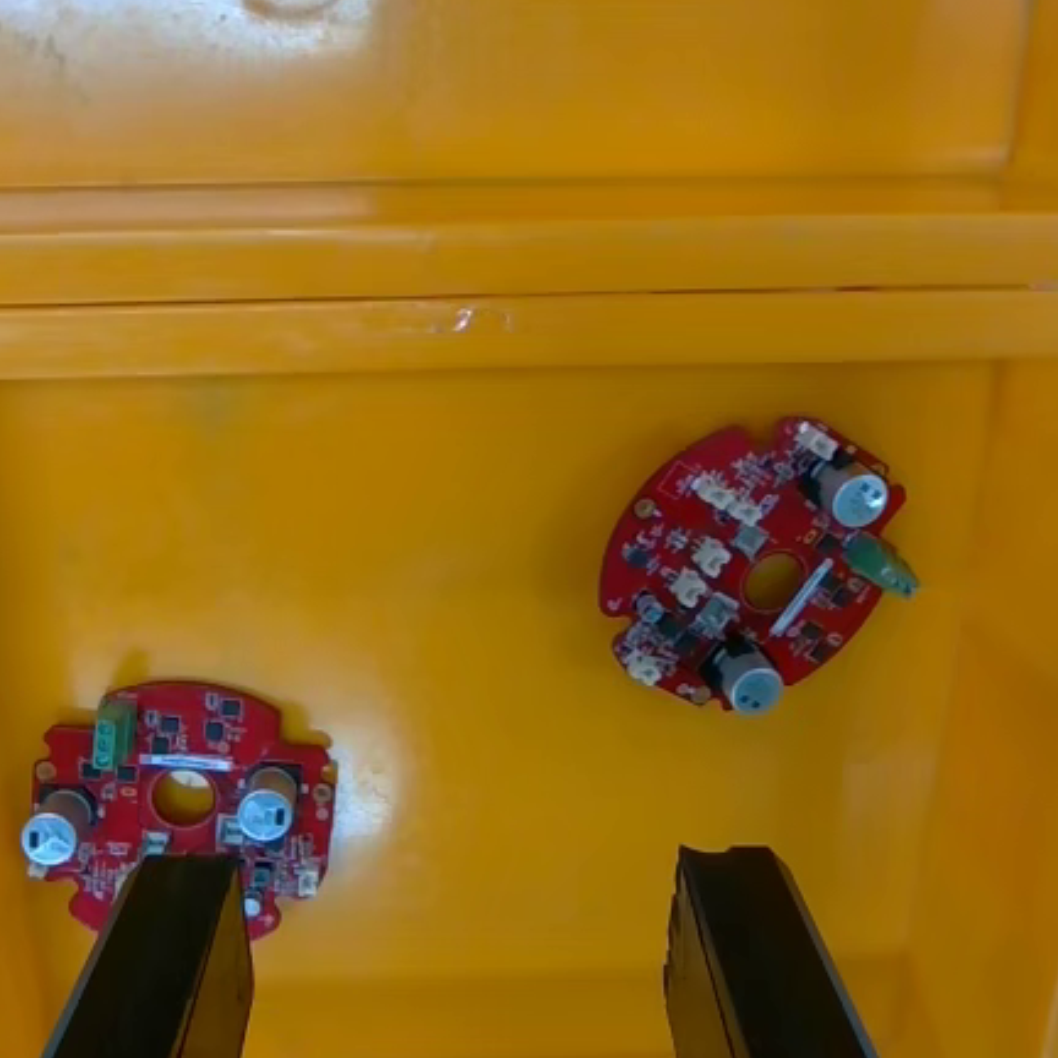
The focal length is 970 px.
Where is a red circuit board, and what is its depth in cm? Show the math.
Location: (728, 503)
Opposite edges: (669, 689), (829, 428)
Span in pixels = √((829 − 669)² + (689 − 428)²) = 306 px
Physical span ≈ 9.0 cm
Distance from the camera = focal length × physical span / span in pixels = 970 × 9.0 / 306 = 28.5 cm
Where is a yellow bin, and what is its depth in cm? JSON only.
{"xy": [356, 329], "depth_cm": 19.8}
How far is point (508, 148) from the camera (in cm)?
25.0
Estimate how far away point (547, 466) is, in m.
0.273
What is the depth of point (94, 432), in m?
0.266
